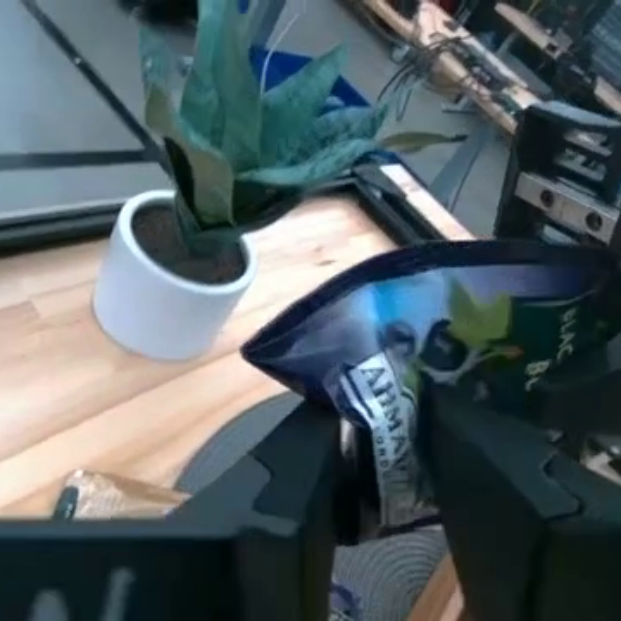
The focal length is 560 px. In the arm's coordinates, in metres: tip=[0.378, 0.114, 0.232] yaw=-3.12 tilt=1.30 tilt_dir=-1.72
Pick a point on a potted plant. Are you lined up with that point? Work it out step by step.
Potted plant: at (256, 145)
Spot straight below the gripper: (387, 412)
Offset right in the image ~ -0.031 m
Offset up in the image ~ 0.205 m
Image right, in the arm's axes = (cos(yaw), sin(yaw)) = (cos(-3.12), sin(-3.12)) = (-1.000, -0.022)
Image up, in the arm's axes = (-sin(yaw), cos(yaw)) = (0.022, -1.000)
Move = offset right * image right + offset up * image up = -0.031 * (-1.000, -0.022) + 0.205 * (0.022, -1.000) = (0.036, -0.204) m
Goal = tip + move = (0.378, 0.114) + (0.036, -0.204) = (0.414, -0.090) m
Distance to move = sqrt(0.036**2 + (-0.204)**2) = 0.207 m
Lined up (within 0.02 m)? 0.207 >= 0.02, so no
